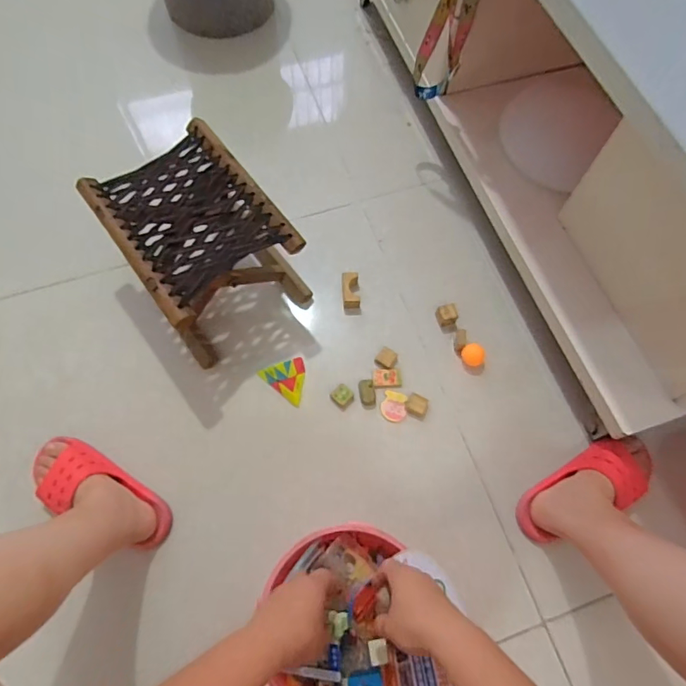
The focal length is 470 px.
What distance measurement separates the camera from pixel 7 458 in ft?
2.524

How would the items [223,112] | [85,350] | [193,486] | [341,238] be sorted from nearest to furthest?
[193,486]
[85,350]
[341,238]
[223,112]

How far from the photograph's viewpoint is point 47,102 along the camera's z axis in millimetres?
1191

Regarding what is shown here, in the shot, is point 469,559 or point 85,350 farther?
point 85,350

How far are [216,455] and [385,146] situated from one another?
0.762 m

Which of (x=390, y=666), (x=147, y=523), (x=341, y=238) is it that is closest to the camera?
(x=390, y=666)

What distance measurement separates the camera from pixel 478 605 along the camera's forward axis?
72.2cm

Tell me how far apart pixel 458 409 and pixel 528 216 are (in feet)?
1.254

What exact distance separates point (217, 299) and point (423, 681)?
2.216 feet

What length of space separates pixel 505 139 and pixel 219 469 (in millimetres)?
811

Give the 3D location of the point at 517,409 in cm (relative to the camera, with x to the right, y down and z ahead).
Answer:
(30.4, 11.5, 81.7)

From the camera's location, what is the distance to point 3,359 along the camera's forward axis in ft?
2.726

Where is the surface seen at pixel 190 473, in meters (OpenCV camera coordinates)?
(-0.250, 0.213, 0.770)

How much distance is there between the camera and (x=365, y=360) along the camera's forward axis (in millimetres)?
852

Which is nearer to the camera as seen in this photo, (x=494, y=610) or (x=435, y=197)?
(x=494, y=610)

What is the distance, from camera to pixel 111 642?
673 millimetres

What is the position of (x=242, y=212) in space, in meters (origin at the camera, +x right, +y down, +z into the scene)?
(-0.156, -0.203, 0.729)

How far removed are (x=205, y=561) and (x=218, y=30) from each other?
4.016 feet

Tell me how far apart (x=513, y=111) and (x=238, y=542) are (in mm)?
934

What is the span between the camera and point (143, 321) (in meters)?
0.873

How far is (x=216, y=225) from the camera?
0.723m

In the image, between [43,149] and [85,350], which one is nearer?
[85,350]

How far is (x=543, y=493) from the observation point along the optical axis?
743 mm
